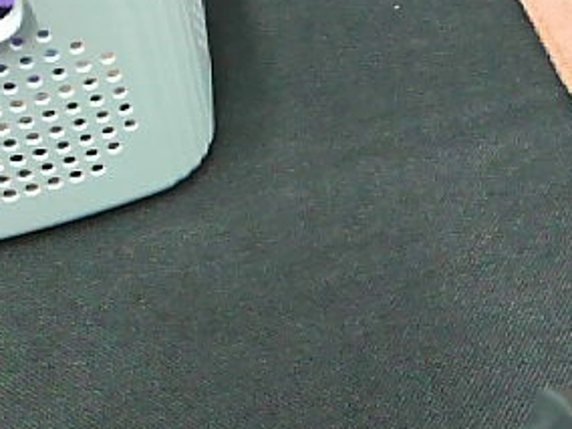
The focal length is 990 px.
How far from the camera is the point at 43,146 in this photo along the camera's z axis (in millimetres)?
421

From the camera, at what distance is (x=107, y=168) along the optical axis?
17.45 inches

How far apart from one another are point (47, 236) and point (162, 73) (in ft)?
0.34

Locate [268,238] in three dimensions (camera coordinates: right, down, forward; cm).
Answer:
(-0.8, 1.1, 45.0)

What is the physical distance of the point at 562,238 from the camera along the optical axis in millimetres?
432

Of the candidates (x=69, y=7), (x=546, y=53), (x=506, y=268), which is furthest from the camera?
(x=546, y=53)

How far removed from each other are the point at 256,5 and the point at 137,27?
0.17m

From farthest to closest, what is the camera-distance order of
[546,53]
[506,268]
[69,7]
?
[546,53]
[506,268]
[69,7]

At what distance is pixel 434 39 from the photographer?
1.707 feet

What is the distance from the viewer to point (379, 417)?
389 millimetres

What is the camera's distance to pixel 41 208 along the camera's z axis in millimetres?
449

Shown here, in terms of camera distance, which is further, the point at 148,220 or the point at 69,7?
the point at 148,220

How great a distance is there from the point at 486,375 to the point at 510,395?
12 millimetres

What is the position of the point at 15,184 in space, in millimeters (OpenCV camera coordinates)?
(-119, -13, 434)

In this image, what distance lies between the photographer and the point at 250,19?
547mm

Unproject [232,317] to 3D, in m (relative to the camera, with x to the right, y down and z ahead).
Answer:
(-0.023, 0.044, 0.426)

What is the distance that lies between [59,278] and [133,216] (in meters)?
0.05

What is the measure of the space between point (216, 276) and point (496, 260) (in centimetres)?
12.2

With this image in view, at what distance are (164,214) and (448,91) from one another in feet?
0.50

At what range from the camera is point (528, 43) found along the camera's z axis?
1.673 feet

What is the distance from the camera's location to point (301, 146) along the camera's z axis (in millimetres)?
484
